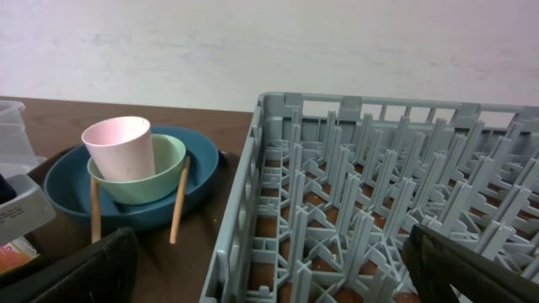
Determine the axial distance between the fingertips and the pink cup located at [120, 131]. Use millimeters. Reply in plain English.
Moving straight along its axis, the tool tip reaches the level of the pink cup located at [120, 131] after 252 millimeters.

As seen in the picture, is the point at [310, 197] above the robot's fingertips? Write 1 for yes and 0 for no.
1.

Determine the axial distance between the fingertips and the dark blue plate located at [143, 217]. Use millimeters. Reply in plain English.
Moving straight along its axis, the tool tip reaches the level of the dark blue plate located at [143, 217] after 154 millimeters.

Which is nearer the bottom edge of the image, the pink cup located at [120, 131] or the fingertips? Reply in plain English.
The fingertips are nearer the bottom of the image than the pink cup located at [120, 131].

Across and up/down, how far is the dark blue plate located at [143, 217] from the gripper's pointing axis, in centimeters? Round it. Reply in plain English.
To center the dark blue plate located at [143, 217] on the tool axis, the gripper moves 13 centimeters to the left and 11 centimeters down.

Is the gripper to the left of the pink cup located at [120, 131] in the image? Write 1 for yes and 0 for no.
0

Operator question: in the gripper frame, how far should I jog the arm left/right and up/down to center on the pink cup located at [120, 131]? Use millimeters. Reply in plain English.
The in-plane displacement from the gripper axis to the pink cup located at [120, 131] amounts to 188 millimeters to the left and 51 millimeters down.

